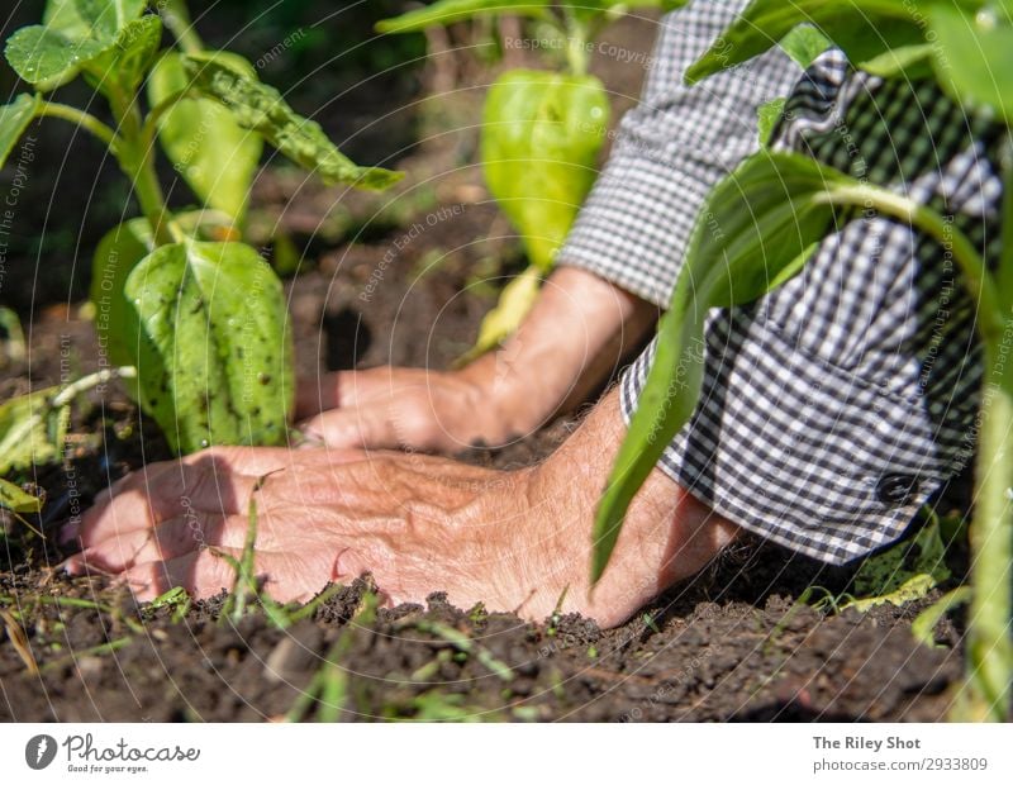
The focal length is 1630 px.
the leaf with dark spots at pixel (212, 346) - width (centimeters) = 5.2
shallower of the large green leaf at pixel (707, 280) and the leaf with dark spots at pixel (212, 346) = large green leaf
